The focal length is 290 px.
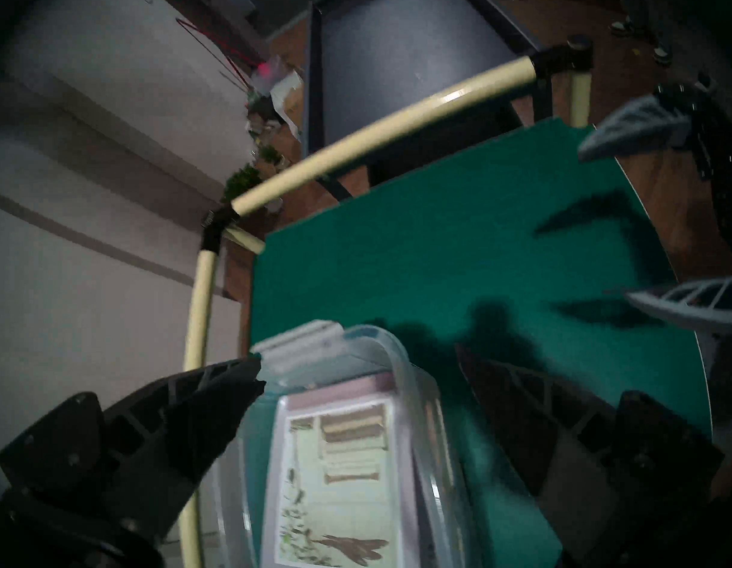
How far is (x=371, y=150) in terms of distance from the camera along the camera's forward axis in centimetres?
36.7

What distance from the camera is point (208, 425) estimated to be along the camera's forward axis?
87 millimetres

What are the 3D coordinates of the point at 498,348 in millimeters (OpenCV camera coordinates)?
(146, 72, 312)

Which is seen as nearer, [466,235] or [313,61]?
[466,235]

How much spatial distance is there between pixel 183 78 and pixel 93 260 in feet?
6.350

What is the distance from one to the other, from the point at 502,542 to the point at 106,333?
169.3cm

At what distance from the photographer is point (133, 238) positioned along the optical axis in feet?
5.530

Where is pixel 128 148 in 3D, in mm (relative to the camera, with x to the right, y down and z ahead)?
(-1699, -965, 1778)

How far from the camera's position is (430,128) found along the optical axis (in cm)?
34.3

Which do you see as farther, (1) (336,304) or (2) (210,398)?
(1) (336,304)

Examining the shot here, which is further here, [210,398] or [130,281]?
[130,281]

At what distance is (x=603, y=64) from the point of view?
1.149 metres

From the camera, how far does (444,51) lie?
0.423 m

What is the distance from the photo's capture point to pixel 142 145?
179.9 cm

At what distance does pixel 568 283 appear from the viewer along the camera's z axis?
295 millimetres

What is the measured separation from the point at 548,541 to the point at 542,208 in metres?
0.361

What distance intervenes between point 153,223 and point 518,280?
2.272m
